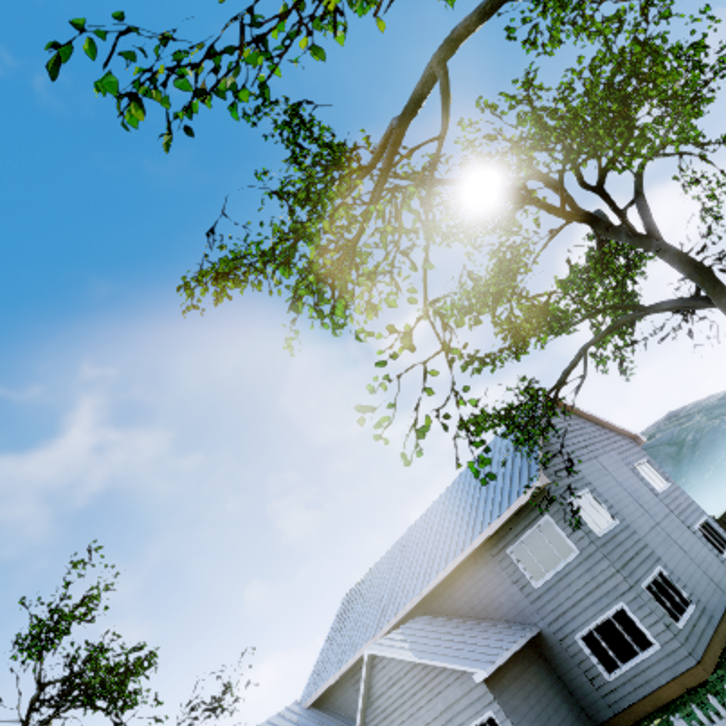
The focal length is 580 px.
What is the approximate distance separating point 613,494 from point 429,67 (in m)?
15.7

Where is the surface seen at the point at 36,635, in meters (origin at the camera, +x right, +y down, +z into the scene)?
(-11.26, 9.38, 20.22)

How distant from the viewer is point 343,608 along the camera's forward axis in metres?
28.7

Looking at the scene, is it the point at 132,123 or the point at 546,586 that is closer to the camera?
the point at 132,123

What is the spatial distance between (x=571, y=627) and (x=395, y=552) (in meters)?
10.7

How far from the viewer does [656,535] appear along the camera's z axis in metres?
19.6

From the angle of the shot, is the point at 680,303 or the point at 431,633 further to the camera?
the point at 431,633

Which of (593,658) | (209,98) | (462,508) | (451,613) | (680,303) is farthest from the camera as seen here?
(462,508)

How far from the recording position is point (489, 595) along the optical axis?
1916 centimetres

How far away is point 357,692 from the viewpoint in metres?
23.0

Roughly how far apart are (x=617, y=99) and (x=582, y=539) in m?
12.0

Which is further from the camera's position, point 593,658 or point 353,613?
point 353,613

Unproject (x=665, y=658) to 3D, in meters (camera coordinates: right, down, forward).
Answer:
(8.16, 7.95, 15.73)

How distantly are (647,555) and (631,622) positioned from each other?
2573mm

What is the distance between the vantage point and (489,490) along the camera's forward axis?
20674 millimetres

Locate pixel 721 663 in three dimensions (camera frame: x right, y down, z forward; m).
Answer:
(9.58, 8.03, 15.59)

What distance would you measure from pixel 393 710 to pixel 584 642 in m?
6.17

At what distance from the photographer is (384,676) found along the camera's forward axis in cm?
1827

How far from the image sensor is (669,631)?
1565 centimetres

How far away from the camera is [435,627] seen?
19234 millimetres

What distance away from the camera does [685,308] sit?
1309cm

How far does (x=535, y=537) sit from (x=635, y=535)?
3421 mm

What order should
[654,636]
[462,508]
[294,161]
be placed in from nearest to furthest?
[294,161]
[654,636]
[462,508]
